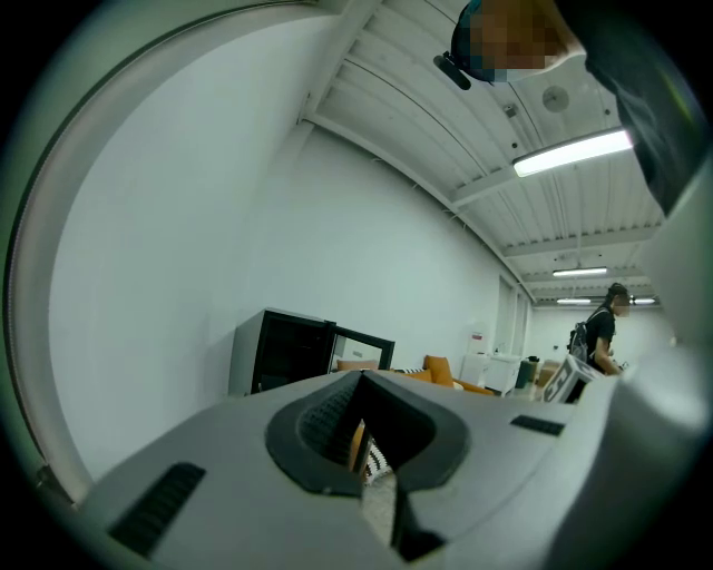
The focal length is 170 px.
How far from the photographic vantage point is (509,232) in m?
2.379

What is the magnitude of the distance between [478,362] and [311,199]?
2.952 m

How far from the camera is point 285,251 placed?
3.982ft

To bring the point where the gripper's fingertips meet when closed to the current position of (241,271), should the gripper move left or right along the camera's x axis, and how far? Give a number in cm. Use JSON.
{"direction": "left", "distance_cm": 78.9}

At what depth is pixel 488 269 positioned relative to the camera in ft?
9.009

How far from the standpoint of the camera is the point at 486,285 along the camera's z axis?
263.9cm

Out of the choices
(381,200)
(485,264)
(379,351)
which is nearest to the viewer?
(379,351)

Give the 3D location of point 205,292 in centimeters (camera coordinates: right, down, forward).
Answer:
(-74.1, 3.6, 66.1)

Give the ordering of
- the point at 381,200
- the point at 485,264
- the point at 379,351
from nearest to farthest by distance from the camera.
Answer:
the point at 379,351 → the point at 381,200 → the point at 485,264

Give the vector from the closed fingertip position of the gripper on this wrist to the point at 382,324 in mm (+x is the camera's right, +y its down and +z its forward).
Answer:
(237, 322, 1439)

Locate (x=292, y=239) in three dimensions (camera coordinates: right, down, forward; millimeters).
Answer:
(-502, -352, 1243)

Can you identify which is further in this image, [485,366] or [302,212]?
[485,366]

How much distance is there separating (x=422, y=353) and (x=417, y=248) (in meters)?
1.209

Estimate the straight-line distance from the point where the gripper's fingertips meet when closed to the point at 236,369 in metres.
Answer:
1.242

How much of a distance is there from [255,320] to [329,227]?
93.3 centimetres

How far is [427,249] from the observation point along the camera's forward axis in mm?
1955

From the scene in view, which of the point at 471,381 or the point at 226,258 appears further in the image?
the point at 471,381

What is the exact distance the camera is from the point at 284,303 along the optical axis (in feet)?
3.863

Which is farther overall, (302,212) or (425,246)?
(425,246)

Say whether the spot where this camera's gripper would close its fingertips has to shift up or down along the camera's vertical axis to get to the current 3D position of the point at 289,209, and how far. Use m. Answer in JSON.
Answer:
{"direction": "up", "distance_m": 0.664}

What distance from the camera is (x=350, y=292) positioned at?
4.687 feet

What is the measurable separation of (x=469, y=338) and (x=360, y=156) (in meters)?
2.956

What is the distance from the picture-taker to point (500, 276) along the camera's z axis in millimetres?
3064

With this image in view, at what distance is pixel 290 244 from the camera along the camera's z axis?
1.231 m

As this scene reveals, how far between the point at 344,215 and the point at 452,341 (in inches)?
81.69

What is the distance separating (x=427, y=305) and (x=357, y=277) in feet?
3.116

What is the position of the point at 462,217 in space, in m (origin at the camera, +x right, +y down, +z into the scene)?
(1.657, -1.053, 2.270)
